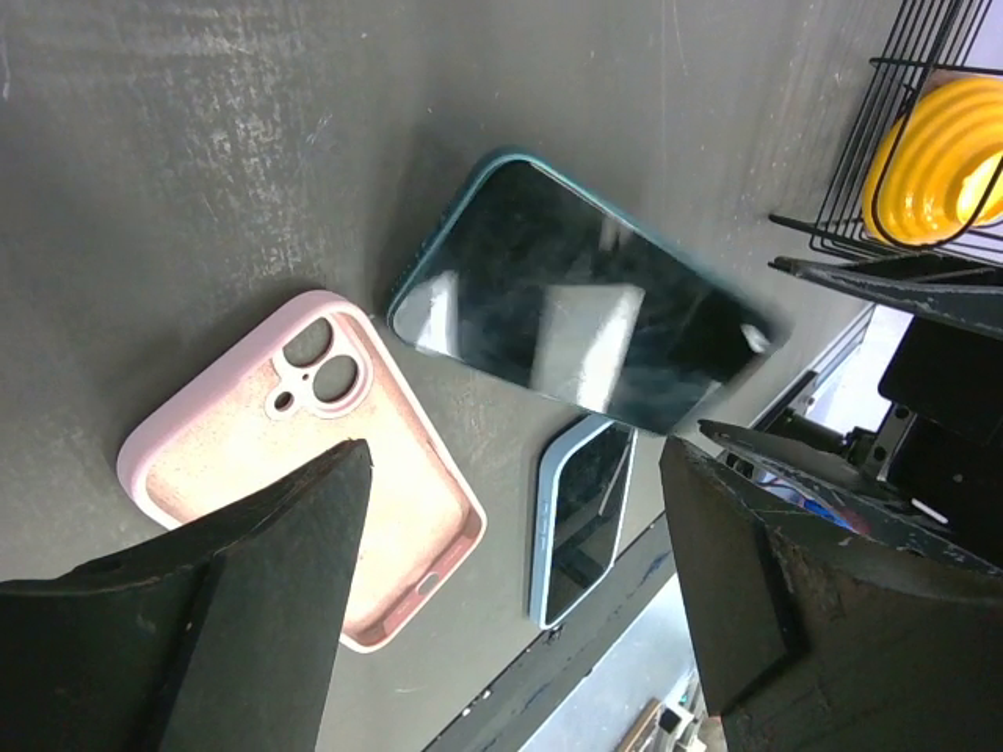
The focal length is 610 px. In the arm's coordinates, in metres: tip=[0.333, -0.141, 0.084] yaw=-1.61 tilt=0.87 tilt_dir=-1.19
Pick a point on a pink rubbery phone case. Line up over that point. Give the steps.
Pink rubbery phone case: at (231, 431)
Spot straight below the gripper: (353, 360)
Gap right in the image ≈ -0.041 m
Gap up in the image ≈ -0.005 m
Image right, in the arm's axes = (cos(yaw), sin(yaw)) = (cos(-1.61), sin(-1.61)) = (-0.039, -0.999)
Image up, in the arm's axes = (-sin(yaw), cos(yaw)) = (0.999, -0.039)
Move = gap right × image right + gap up × image up = -0.041 × (-0.039, -0.999) + (-0.005) × (0.999, -0.039) = (-0.003, 0.041) m
Goal = tip + move = (0.333, -0.141) + (-0.003, 0.041) = (0.330, -0.100) m
Distance to move = √((-0.003)² + 0.041²) = 0.041 m
Lined up before moving (within 0.02 m)? 0.041 ≥ 0.02, so no
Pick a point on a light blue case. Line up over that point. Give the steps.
Light blue case: at (590, 426)
Spot straight below the gripper: (353, 360)
Gap right in the image ≈ 0.129 m
Gap up in the image ≈ -0.094 m
Image right, in the arm's axes = (cos(yaw), sin(yaw)) = (cos(-1.61), sin(-1.61)) = (-0.039, -0.999)
Image up, in the arm's axes = (-sin(yaw), cos(yaw)) = (0.999, -0.039)
Move = gap right × image right + gap up × image up = 0.129 × (-0.039, -0.999) + (-0.094) × (0.999, -0.039) = (-0.099, -0.125) m
Goal = tip + move = (0.333, -0.141) + (-0.099, -0.125) = (0.234, -0.266) m
Distance to move = √((-0.099)² + (-0.125)²) = 0.159 m
Lined up before moving (within 0.02 m)? 0.159 ≥ 0.02, so no
